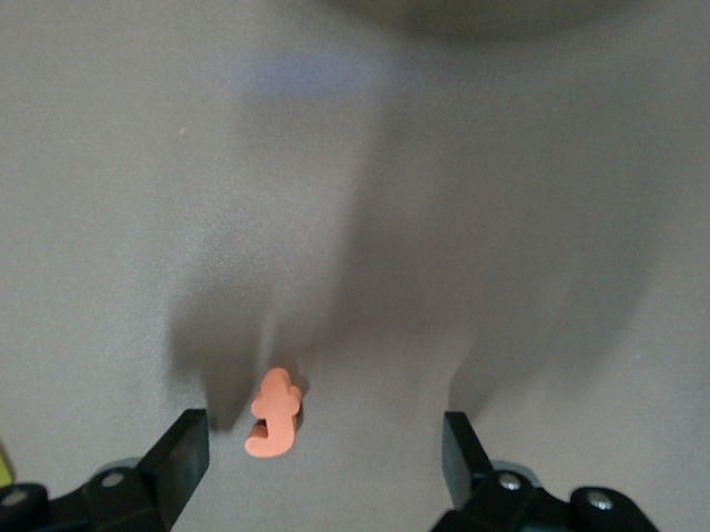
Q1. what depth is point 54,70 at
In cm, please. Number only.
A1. 13.3

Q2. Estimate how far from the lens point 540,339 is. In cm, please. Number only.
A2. 15.1

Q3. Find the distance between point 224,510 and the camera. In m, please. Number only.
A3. 0.164

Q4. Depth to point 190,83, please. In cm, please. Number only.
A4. 13.4

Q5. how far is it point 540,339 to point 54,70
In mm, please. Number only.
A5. 183

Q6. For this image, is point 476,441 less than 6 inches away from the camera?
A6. yes

